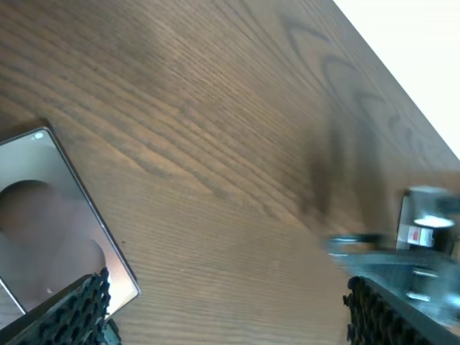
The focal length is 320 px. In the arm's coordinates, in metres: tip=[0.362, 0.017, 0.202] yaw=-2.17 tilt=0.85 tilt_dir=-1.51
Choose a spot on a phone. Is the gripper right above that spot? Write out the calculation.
Phone: pixel (9, 190)
Where the gripper would land: (56, 226)
Gap right in the picture ≈ -0.031 m
Gap up in the picture ≈ 0.027 m
Picture right, in the arm's axes = (cos(yaw), sin(yaw)) = (cos(-2.17), sin(-2.17)) = (-0.564, -0.826)
Picture up, in the arm's axes = (-sin(yaw), cos(yaw)) = (0.826, -0.564)
Move = gap right · picture right + gap up · picture up = -0.031 · (-0.564, -0.826) + 0.027 · (0.826, -0.564) = (0.040, 0.010) m
New position = tip + move = (0.362, 0.017) + (0.040, 0.010) = (0.402, 0.027) m
Distance to move = √(0.040² + 0.010²) = 0.041 m
Lined up (within 0.02 m)? 0.041 ≥ 0.02, so no
